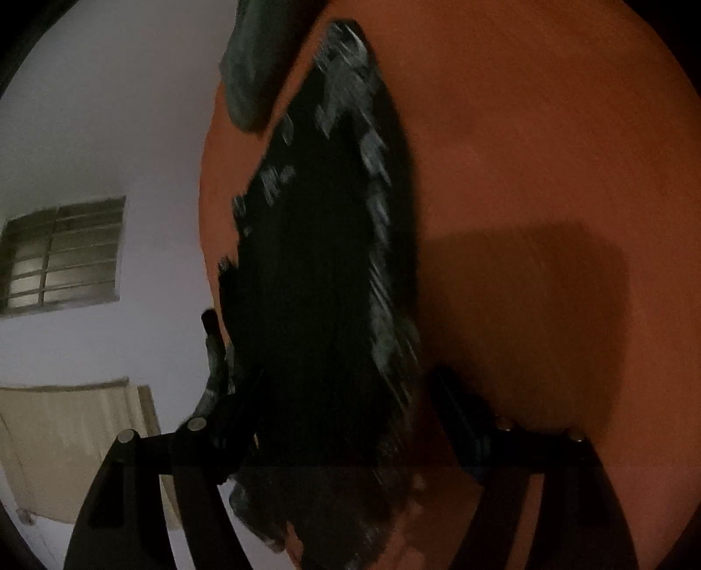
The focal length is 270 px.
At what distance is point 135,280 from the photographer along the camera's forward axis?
92.1 cm

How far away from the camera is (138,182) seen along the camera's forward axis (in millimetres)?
929

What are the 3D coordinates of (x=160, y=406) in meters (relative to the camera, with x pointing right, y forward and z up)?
(-0.782, 0.838, -0.457)

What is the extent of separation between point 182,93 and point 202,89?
7.9cm

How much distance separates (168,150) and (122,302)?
27.36 inches

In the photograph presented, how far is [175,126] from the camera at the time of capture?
2.495 ft

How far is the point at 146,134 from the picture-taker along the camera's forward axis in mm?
725

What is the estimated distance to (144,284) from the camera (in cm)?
94.1

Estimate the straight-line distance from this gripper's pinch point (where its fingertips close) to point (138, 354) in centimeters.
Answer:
116.5

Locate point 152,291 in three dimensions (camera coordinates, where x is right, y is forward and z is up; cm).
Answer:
(-87.0, 95.2, 1.4)

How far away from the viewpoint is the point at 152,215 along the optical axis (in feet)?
3.350

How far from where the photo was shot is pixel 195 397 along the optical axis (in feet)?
3.029

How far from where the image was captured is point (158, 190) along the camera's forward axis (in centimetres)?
104.8

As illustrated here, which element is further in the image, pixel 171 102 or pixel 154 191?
pixel 154 191

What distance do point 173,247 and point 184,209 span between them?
210 millimetres

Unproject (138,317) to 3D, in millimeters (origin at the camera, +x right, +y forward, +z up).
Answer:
(-909, 892, -97)

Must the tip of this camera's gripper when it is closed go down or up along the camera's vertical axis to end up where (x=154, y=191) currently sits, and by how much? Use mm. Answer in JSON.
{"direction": "up", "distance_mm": 568}

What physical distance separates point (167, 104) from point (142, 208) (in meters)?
0.574

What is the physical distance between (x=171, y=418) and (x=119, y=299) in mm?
560

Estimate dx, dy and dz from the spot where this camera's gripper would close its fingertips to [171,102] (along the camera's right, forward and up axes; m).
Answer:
(-0.680, 0.523, 0.766)

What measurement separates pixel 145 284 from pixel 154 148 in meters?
0.606

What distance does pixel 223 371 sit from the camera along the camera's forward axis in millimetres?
691
